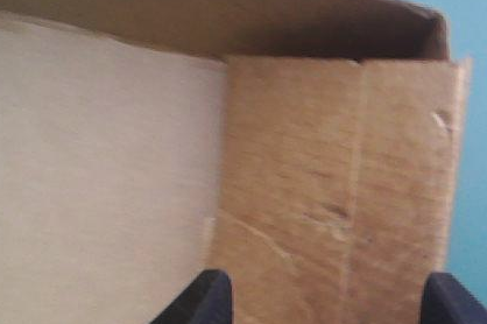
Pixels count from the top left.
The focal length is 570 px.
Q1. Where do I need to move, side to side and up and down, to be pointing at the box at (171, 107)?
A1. Needs 2.5 inches left and 0.4 inches up to point at the box at (171, 107).

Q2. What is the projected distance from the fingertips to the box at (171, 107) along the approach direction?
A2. The box at (171, 107): 5.1 inches.

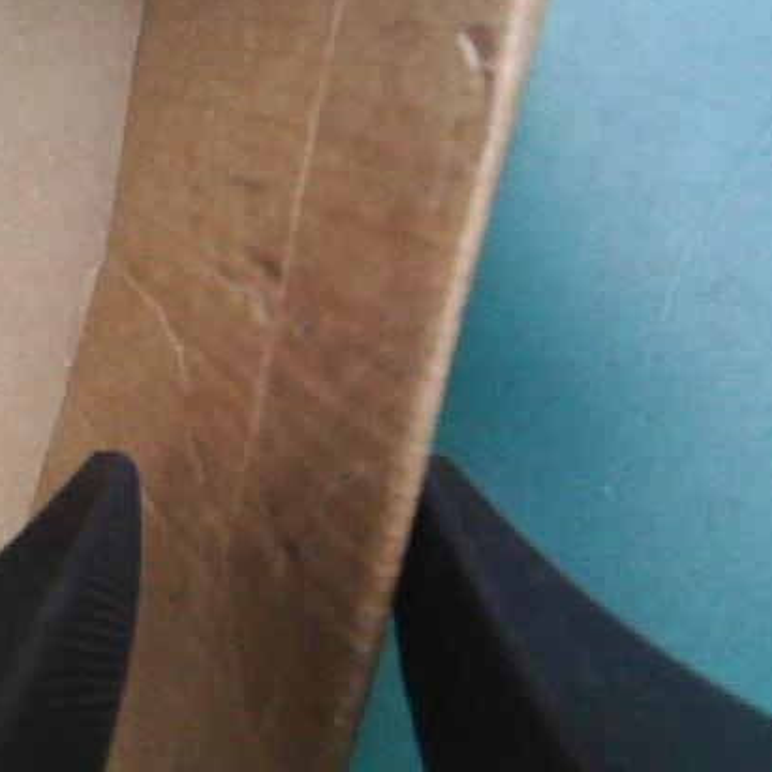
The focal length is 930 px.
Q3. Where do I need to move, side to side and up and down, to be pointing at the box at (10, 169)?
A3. Needs 2.4 inches left and 0.8 inches up to point at the box.

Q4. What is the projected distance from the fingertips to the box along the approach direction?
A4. The box: 4.3 inches.

